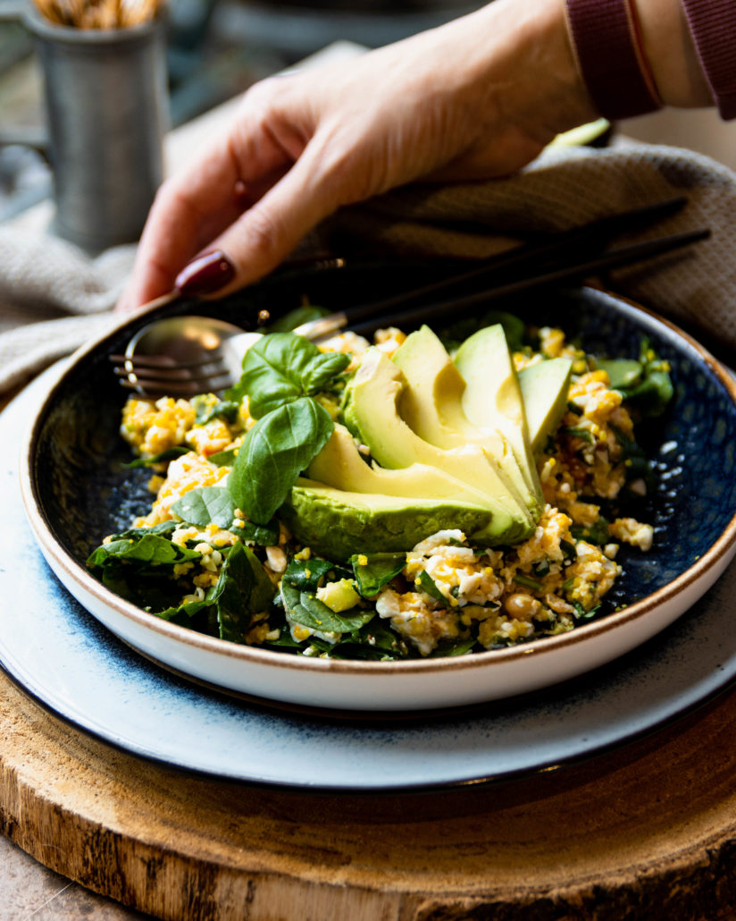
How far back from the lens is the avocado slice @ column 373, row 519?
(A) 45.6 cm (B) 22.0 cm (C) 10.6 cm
A

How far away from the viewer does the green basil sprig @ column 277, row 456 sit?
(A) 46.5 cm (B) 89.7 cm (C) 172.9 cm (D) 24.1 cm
A

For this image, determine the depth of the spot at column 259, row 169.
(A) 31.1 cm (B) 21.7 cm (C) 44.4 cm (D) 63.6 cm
D

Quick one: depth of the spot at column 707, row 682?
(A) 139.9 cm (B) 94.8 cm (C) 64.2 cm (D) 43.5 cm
D

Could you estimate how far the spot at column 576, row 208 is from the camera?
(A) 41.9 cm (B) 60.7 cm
B

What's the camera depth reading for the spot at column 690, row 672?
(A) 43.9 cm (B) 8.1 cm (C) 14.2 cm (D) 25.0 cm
A

